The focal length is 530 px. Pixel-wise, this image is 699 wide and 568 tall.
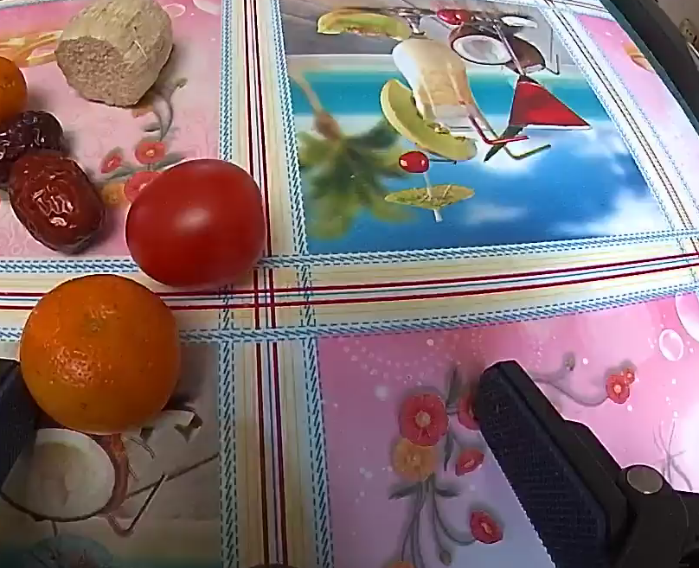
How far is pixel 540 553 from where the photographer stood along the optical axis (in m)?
0.106

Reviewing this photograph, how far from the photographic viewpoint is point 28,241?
12.4cm

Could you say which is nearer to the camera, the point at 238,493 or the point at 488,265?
the point at 238,493

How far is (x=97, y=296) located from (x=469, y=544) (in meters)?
0.094

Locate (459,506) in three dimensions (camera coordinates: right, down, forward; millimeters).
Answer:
(26, 49, 110)

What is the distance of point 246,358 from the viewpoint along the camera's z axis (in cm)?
11.9

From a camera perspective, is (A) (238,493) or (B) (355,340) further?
(B) (355,340)

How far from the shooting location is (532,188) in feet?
0.516

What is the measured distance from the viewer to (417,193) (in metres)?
0.150

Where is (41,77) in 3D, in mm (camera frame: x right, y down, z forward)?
(-106, -71, 153)

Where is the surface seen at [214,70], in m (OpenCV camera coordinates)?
(-0.044, -0.072, 0.164)

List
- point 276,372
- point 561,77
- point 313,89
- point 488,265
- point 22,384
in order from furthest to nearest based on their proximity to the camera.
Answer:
point 561,77
point 313,89
point 488,265
point 276,372
point 22,384

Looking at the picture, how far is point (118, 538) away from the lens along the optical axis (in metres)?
0.095

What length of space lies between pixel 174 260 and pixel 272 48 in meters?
0.101

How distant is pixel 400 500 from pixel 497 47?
17.0 centimetres

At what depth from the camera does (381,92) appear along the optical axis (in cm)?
16.9

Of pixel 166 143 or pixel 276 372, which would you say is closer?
pixel 276 372

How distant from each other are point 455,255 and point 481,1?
0.139 m

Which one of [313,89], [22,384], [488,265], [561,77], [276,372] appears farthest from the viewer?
[561,77]

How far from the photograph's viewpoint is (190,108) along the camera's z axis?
0.154 metres

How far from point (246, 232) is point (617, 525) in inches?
3.61

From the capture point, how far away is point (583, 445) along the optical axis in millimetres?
85

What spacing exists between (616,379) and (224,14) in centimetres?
18.4
